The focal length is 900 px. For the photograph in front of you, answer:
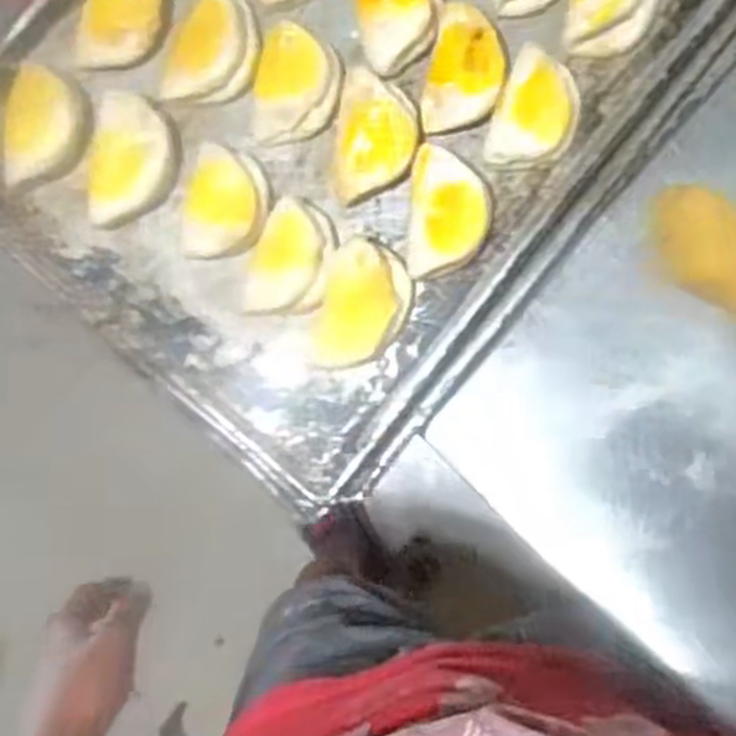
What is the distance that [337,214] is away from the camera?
51.3 cm

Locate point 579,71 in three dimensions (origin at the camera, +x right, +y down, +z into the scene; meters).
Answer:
(0.122, -0.171, 0.502)

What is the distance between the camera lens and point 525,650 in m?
0.570

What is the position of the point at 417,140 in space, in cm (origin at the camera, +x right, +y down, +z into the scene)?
(2.8, -12.9, 49.7)

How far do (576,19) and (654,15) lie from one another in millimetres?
51

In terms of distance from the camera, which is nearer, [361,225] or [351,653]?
[361,225]

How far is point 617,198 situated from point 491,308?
0.356 ft

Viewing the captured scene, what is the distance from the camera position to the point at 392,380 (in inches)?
19.90

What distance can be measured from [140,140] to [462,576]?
1.151ft

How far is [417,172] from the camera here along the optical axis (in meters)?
0.497

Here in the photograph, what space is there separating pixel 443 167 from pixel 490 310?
8.4 centimetres

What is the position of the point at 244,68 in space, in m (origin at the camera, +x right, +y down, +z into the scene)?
(-0.072, -0.175, 0.516)

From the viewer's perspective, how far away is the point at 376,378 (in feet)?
1.660

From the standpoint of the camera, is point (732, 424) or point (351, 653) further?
point (351, 653)

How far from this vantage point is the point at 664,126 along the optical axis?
1.682 feet

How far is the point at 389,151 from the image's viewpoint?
19.56 inches

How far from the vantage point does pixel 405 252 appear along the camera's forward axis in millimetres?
502

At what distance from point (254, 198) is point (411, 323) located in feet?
0.372

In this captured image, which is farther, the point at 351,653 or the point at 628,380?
the point at 351,653

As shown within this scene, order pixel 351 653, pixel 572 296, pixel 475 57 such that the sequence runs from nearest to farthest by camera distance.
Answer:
pixel 475 57 < pixel 572 296 < pixel 351 653

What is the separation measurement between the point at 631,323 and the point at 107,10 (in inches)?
13.97

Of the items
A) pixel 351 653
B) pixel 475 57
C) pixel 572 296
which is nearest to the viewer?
pixel 475 57

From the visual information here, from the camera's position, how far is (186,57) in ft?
1.679
